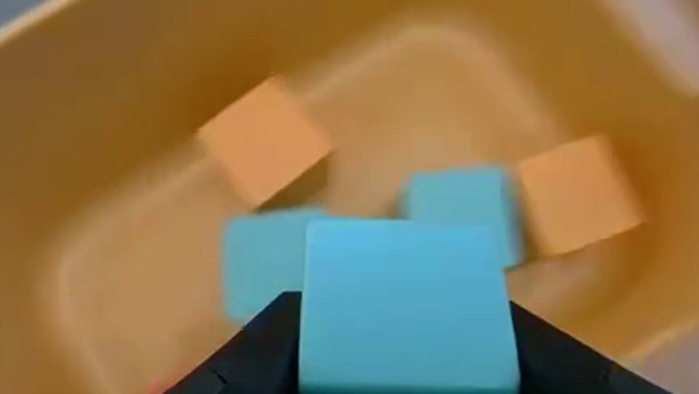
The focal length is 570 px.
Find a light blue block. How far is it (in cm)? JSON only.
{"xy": [458, 197], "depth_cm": 16.4}
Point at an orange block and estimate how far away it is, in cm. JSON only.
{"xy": [579, 198], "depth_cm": 16.4}
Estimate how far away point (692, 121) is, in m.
0.149
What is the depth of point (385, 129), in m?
0.199
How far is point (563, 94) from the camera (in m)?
0.185
